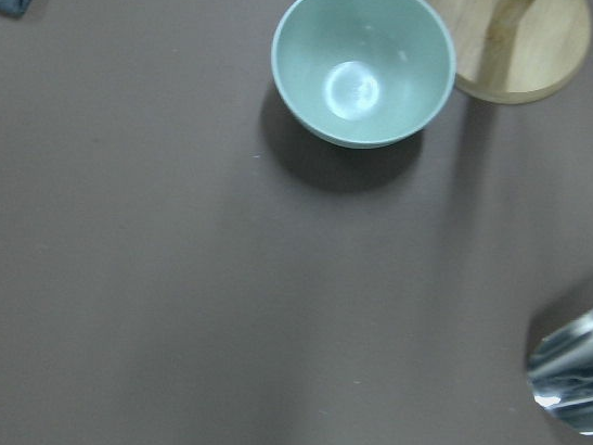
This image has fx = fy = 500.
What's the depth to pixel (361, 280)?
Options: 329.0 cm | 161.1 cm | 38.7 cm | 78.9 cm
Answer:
38.7 cm
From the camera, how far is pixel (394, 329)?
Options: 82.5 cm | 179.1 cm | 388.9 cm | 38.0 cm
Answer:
38.0 cm
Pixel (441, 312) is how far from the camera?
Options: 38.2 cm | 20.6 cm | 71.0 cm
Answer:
38.2 cm
